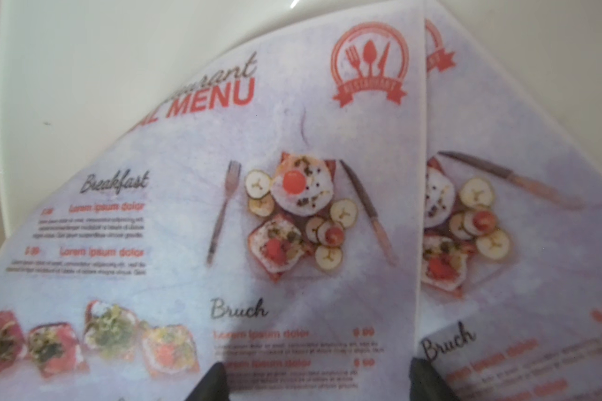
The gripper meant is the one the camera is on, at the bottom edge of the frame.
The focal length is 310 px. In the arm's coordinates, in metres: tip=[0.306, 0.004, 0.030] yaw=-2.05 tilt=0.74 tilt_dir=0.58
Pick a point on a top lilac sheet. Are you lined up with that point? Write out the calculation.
Top lilac sheet: at (279, 264)
Going straight down, the gripper lands at: (339, 383)
Gap right in the picture ≈ -0.015 m
Gap up in the picture ≈ 0.034 m
Picture right, in the arm's axes = (cos(yaw), sin(yaw)) = (cos(-2.05), sin(-2.05)) = (-0.461, -0.887)
Picture up, in the arm's axes = (-sin(yaw), cos(yaw)) = (0.887, -0.461)
Move = gap right × picture right + gap up × picture up = -0.015 × (-0.461, -0.887) + 0.034 × (0.887, -0.461) = (0.037, -0.002) m
New position = tip + move = (0.306, 0.004) + (0.037, -0.002) = (0.343, 0.002) m
Length of the move = √(0.037² + (-0.002)²) = 0.037 m
Lined up (within 0.02 m)? 0.037 ≥ 0.02, so no
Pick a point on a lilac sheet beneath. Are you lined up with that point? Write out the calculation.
Lilac sheet beneath: at (573, 274)
Going straight down, the gripper lands at: (339, 383)
Gap right in the picture ≈ 0.052 m
Gap up in the picture ≈ 0.038 m
Picture right, in the arm's axes = (cos(yaw), sin(yaw)) = (cos(-2.05), sin(-2.05)) = (-0.461, -0.887)
Picture up, in the arm's axes = (-sin(yaw), cos(yaw)) = (0.887, -0.461)
Move = gap right × picture right + gap up × picture up = 0.052 × (-0.461, -0.887) + 0.038 × (0.887, -0.461) = (0.010, -0.064) m
New position = tip + move = (0.306, 0.004) + (0.010, -0.064) = (0.316, -0.060) m
Length of the move = √(0.010² + (-0.064)²) = 0.065 m
Lined up (within 0.02 m)? 0.065 ≥ 0.02, so no
